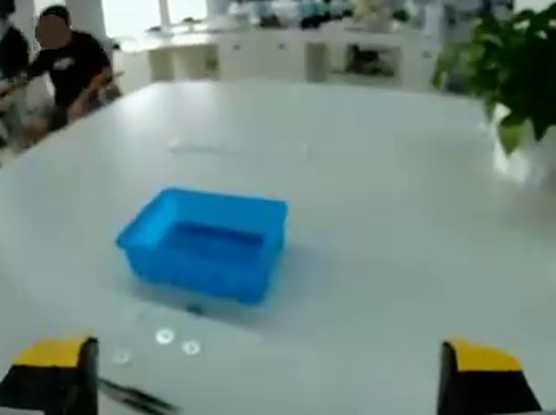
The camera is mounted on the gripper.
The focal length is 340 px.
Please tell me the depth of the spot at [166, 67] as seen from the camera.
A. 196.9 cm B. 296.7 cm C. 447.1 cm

B. 296.7 cm

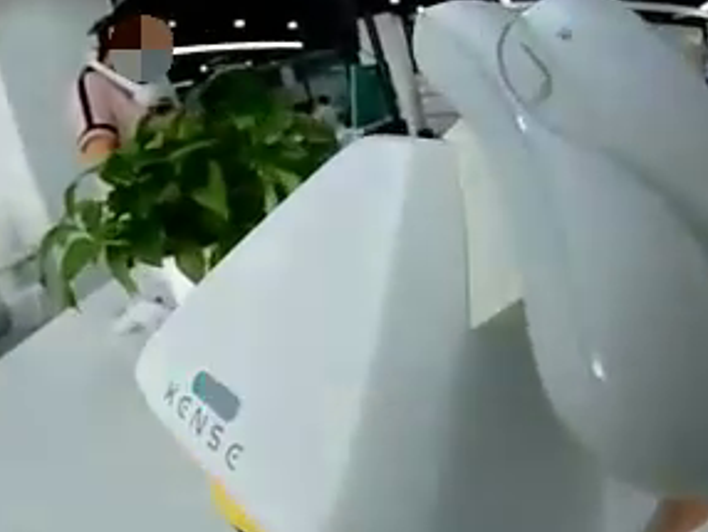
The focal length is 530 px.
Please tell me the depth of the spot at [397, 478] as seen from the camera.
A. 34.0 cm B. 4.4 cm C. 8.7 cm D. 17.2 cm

B. 4.4 cm

